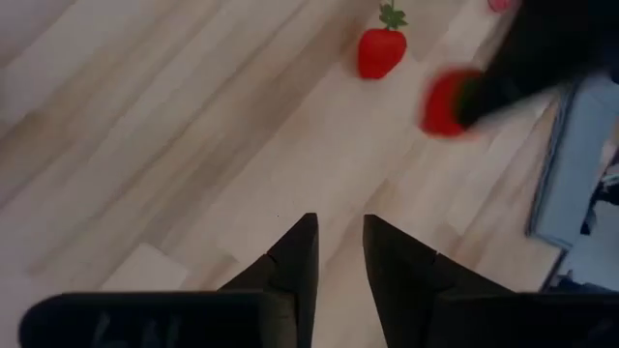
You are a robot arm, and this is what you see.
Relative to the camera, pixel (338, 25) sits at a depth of 26.5cm.
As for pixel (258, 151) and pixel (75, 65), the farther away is pixel (258, 151).
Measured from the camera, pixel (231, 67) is 23.0cm away.
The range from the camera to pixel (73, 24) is 18.6cm.
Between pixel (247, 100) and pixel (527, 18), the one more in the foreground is pixel (527, 18).
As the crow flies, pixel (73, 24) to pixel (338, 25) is 18.8cm.
